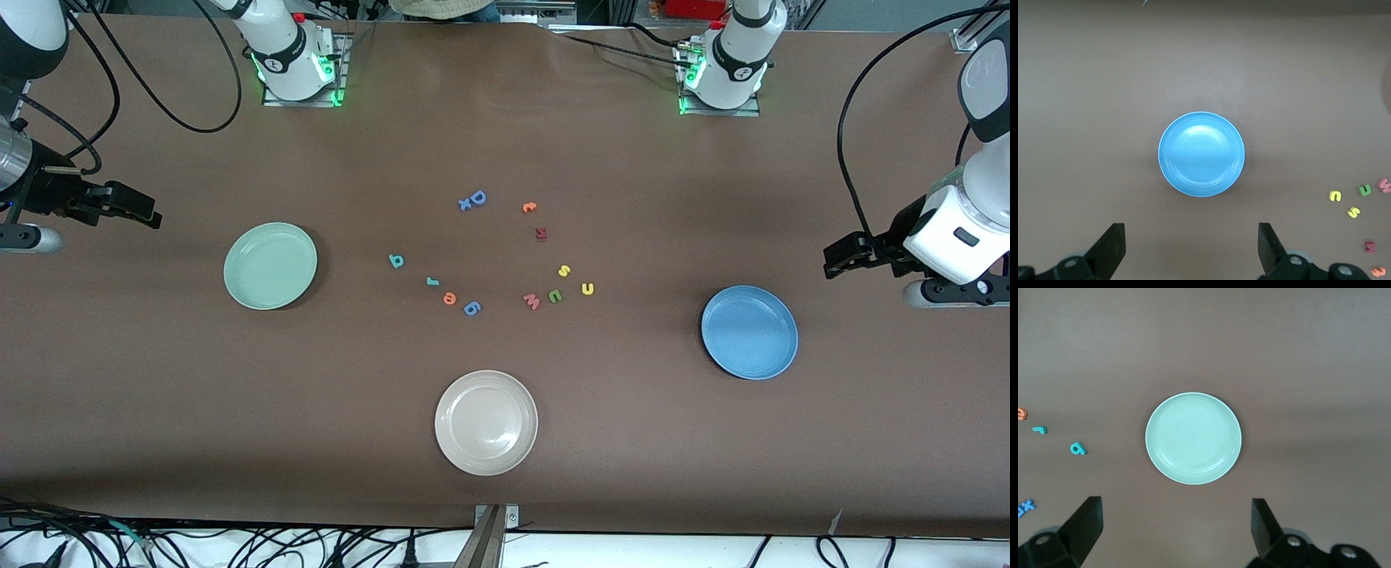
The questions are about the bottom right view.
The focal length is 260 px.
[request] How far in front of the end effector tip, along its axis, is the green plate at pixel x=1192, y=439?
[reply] Looks like 0.377 m.
